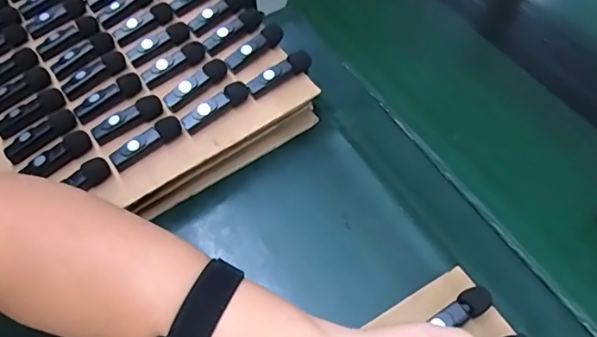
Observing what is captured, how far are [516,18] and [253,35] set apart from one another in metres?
0.455

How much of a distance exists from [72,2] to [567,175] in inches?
21.39

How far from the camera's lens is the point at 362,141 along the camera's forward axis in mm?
472

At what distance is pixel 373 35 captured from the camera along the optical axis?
612mm

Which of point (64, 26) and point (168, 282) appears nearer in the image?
point (168, 282)

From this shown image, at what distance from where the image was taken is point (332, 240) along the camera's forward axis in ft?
1.391

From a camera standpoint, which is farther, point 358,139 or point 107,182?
point 358,139

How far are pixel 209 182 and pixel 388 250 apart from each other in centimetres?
17.3

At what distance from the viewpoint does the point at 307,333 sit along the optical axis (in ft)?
0.898

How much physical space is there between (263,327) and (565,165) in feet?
1.262

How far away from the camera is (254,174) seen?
0.465m

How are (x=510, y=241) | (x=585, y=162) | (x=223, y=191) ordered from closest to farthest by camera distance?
1. (x=510, y=241)
2. (x=223, y=191)
3. (x=585, y=162)

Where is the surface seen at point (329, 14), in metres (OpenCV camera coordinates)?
(0.036, -0.180, 0.585)

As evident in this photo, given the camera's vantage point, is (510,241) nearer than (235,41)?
Yes

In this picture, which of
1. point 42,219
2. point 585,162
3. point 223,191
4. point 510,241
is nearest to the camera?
point 42,219

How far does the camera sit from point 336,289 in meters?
0.407

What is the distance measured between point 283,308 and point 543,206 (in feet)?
0.919

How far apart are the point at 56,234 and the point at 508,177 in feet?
1.259

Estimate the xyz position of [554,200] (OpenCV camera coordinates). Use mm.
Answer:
(232, 29, 453)

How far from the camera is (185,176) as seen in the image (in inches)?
17.20

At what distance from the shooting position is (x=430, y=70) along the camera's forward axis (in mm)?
623

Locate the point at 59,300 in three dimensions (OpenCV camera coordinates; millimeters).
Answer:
(-123, 68, 258)

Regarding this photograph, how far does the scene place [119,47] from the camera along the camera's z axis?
0.493 metres
